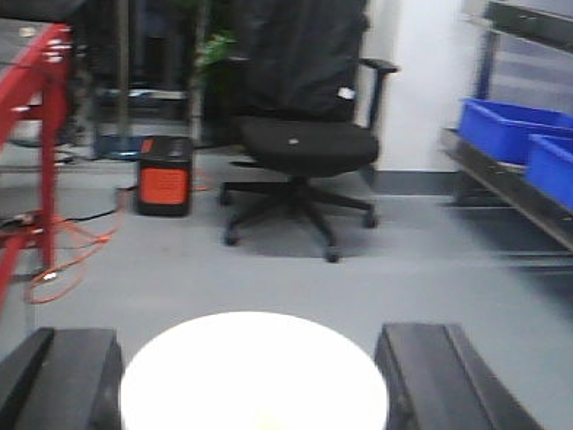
In this image, the depth of the white cylinder near (252, 424) is roughly 0.10 m.
From pixel (449, 127) to the white cylinder near (252, 424) it is 3.51 m.
The camera depth at pixel (449, 127) is 3.49 m.
Looking through the camera, pixel (505, 417) is about 0.10 m away.
